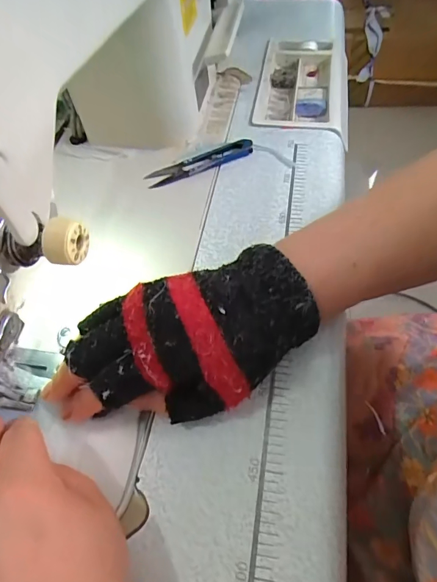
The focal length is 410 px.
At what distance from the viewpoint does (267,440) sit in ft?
0.789

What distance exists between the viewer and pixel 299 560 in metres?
0.205

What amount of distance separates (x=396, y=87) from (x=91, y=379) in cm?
173.9

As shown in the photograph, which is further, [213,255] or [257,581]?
[213,255]

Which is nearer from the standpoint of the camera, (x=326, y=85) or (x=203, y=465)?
(x=203, y=465)

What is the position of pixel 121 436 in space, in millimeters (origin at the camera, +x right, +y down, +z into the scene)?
(-58, 88, 246)

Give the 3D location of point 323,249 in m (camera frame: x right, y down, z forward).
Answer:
(0.067, -0.026, 0.260)

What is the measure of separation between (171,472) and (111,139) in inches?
12.63

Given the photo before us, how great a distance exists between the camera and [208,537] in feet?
0.699

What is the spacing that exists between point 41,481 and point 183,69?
341 mm

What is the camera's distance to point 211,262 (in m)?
0.321

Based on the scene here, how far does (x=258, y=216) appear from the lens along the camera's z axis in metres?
0.345

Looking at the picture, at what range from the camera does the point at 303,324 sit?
239mm

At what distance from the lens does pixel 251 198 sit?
358 mm

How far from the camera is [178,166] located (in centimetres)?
38.5

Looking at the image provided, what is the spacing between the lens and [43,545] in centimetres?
16.7

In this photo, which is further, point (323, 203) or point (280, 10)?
point (280, 10)

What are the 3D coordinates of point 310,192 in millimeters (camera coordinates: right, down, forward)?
(82, -87, 359)

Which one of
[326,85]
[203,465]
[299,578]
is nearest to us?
[299,578]

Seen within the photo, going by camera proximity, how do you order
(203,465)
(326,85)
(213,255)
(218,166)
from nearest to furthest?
(203,465), (213,255), (218,166), (326,85)

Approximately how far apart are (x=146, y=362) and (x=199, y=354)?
0.028 meters

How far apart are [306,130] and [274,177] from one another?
76mm

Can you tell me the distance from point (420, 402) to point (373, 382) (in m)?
0.045
